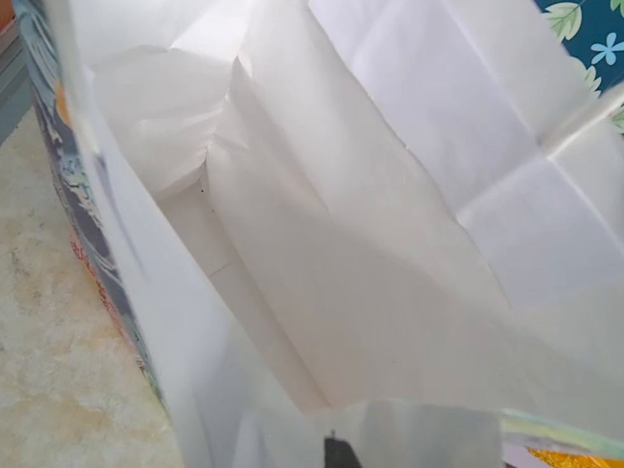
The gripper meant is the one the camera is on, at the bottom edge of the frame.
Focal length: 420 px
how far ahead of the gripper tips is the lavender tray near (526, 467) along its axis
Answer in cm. 17.1cm.
